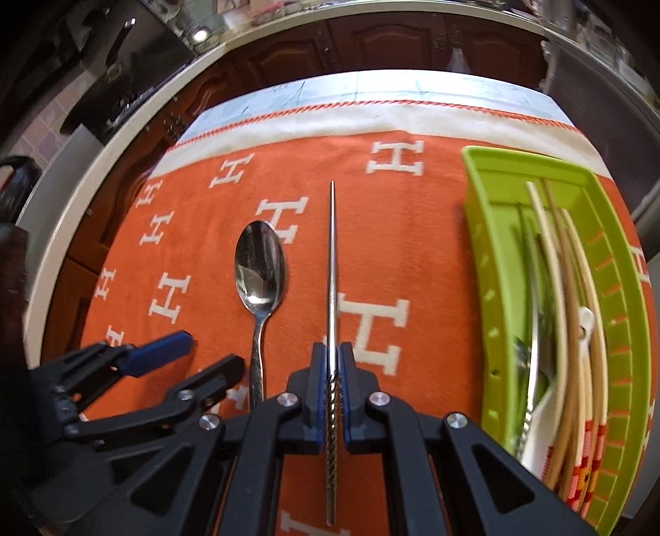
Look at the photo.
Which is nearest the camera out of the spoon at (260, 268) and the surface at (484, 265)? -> The surface at (484, 265)
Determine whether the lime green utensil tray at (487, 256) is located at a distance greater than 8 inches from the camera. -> Nope
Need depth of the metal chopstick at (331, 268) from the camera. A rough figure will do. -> 6 inches
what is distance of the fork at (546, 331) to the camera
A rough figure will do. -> 4 inches
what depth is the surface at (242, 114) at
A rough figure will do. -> 12 inches
